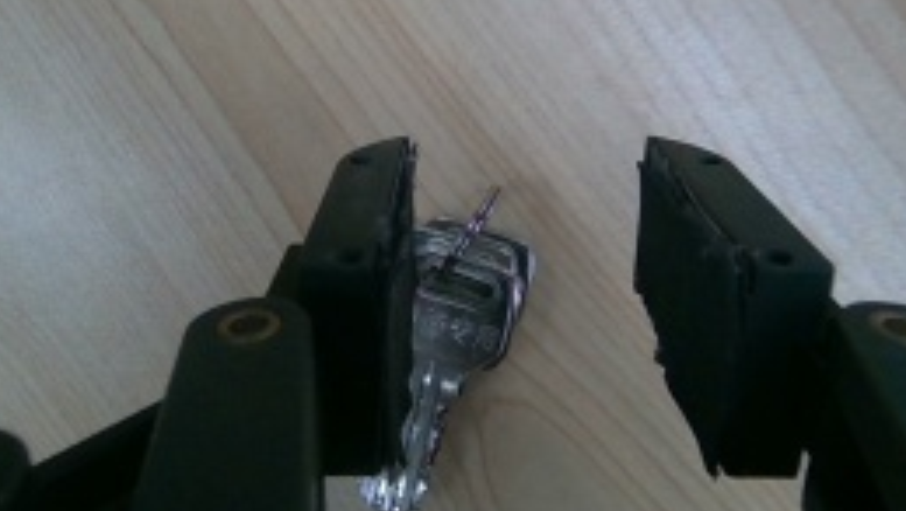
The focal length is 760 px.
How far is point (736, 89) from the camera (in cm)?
15.0
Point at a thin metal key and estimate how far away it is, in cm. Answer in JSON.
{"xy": [477, 264], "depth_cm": 14.3}
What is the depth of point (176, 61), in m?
0.156
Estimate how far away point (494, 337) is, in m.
0.141
